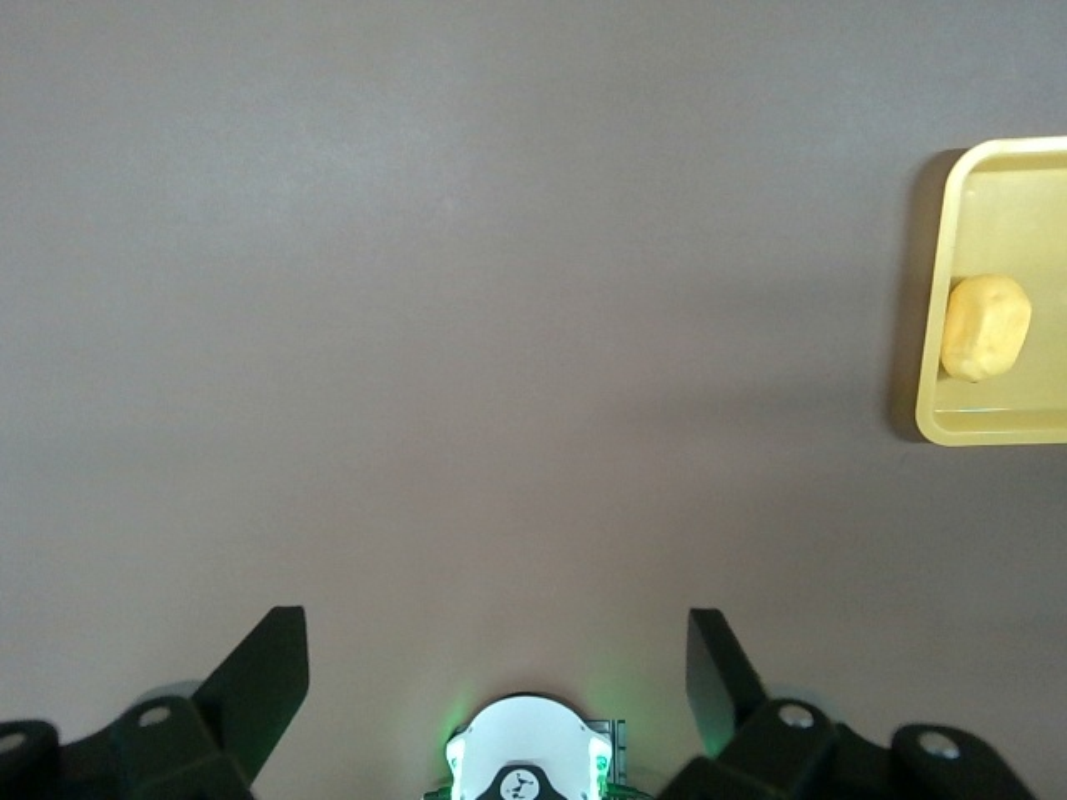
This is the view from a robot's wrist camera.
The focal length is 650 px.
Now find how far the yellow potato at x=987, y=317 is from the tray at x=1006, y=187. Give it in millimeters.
113 mm

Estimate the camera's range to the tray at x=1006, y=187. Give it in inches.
21 in

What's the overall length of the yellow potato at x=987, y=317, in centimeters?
9 cm

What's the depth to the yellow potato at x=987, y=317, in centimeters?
54 cm

